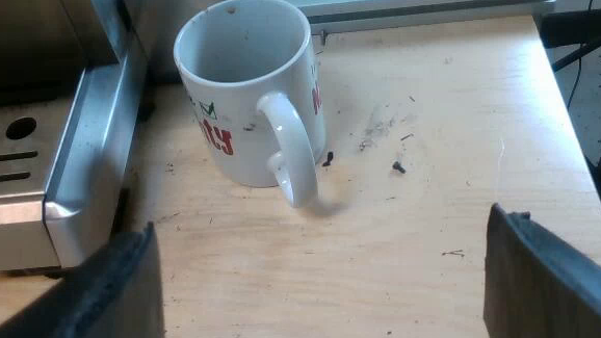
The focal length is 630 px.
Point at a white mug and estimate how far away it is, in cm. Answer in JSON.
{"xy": [242, 53], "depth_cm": 42.7}
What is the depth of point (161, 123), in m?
0.478
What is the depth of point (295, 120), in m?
0.354
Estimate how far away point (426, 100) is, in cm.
46.2
